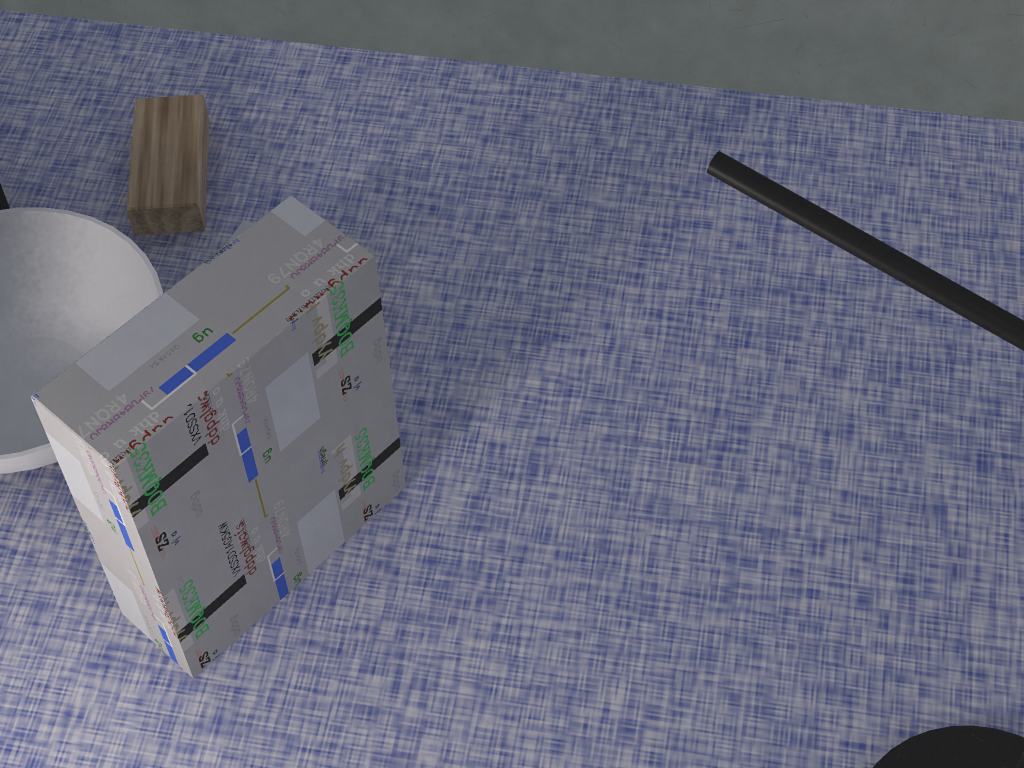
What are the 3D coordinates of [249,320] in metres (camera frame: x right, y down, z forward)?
(-0.125, -0.030, 0.838)

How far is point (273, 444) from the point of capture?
34.92 inches

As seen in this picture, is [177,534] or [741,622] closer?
[177,534]

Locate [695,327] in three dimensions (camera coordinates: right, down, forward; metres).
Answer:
(0.114, -0.035, 1.095)

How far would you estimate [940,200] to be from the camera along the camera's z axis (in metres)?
1.15

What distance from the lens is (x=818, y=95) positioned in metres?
1.54

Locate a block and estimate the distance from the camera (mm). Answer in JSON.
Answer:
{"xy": [168, 165], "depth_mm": 1149}

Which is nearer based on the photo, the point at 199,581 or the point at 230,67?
the point at 199,581

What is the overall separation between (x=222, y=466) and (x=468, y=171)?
0.38m

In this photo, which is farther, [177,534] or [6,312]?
[6,312]

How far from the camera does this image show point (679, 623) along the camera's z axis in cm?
97.5

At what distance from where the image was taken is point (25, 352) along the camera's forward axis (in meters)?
1.09

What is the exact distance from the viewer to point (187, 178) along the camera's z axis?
114.1cm

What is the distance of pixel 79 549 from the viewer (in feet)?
3.32

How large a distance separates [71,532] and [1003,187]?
631 mm

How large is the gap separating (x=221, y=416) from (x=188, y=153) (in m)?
0.37

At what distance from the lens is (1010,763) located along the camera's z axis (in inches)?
35.74

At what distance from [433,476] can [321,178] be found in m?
0.25
